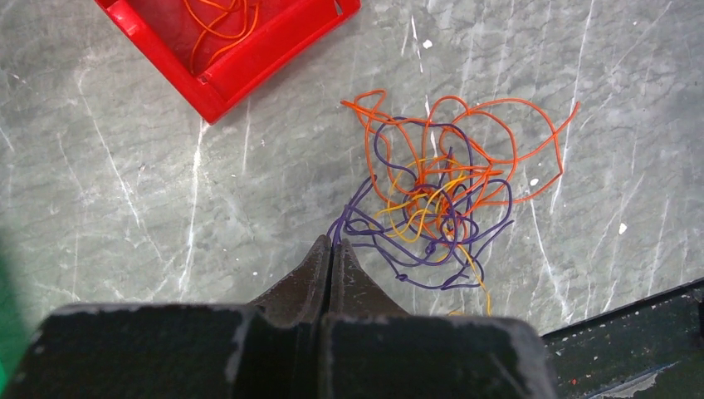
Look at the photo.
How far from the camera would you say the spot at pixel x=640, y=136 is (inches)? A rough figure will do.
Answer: About 13 inches from the camera.
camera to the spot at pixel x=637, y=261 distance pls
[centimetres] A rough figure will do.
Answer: 33 centimetres.
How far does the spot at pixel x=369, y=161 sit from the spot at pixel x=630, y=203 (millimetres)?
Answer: I get 253 millimetres.
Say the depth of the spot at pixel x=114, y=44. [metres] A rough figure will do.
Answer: Depth: 0.22 metres.
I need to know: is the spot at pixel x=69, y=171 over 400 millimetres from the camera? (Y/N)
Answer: N.
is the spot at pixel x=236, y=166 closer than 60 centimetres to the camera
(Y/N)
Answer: Y.
